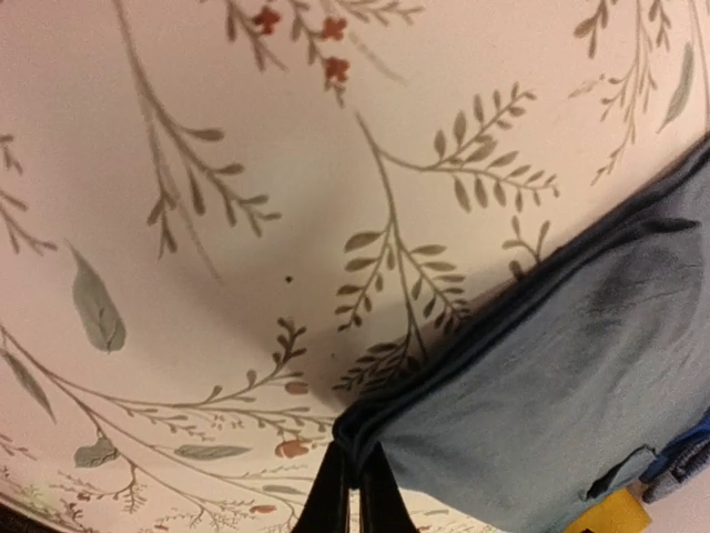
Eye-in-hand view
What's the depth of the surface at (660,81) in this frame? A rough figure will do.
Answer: 0.07 m.
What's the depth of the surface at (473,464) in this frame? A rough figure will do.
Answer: 0.14 m.
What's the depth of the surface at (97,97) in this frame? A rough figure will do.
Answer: 0.05 m.
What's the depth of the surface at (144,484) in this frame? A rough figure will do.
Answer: 0.11 m.
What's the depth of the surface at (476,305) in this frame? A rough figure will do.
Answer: 0.09 m.
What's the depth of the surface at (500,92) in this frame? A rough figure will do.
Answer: 0.06 m.
